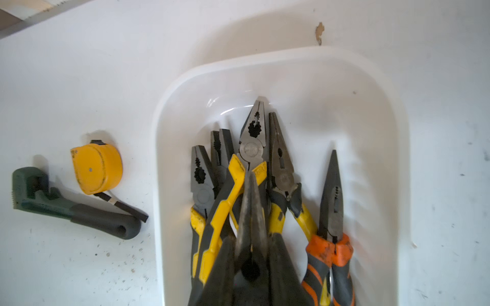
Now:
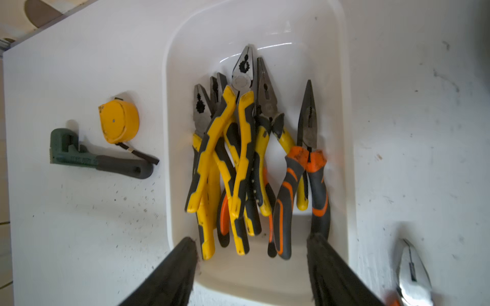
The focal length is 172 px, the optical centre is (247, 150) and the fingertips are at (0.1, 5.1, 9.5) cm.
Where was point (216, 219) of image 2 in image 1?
out of view
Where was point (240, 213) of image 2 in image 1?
out of view
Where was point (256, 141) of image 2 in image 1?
[269, 224]
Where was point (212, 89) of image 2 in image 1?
[214, 148]
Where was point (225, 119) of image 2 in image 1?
[233, 200]
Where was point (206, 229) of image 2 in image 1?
out of view
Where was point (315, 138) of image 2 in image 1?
[341, 222]
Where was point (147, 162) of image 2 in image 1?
[134, 218]
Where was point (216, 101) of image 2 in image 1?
[218, 163]
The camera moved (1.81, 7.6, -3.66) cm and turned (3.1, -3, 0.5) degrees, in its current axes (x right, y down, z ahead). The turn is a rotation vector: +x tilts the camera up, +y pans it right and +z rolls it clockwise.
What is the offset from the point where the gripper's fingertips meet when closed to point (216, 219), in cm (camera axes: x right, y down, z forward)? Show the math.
Same point in image 1: out of view, so can't triangulate
Depth by eye ≈ 19.2 cm
Right of the camera ≈ -3.5 cm
Down from the camera ≈ 7.2 cm
Offset = (right, down, depth) − fingertips = (-3.5, 7.2, 19.2) − (0.1, 5.1, 9.5) = (-3.6, 2.1, 9.7) cm
Would the fingertips close on that exact spot? no
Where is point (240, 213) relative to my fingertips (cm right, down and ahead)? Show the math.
Same point in image 1: out of view, so can't triangulate
Depth by eye ≈ 16.3 cm
Right of the camera ≈ -0.6 cm
Down from the camera ≈ 5.6 cm
Offset = (right, down, depth) − fingertips = (-0.6, 5.6, 16.3) − (0.1, 5.1, 9.5) = (-0.7, 0.5, 6.8) cm
Would the fingertips close on that exact spot? no
